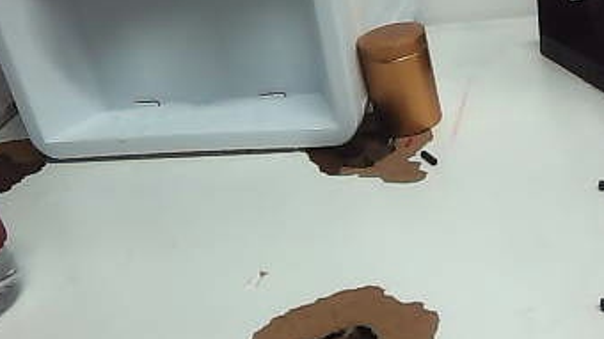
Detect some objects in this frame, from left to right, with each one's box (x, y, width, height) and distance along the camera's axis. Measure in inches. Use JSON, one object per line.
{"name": "brown cardboard piece", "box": [307, 131, 126, 52], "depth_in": 20.8}
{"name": "copper cylinder", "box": [357, 21, 84, 116], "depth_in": 21.0}

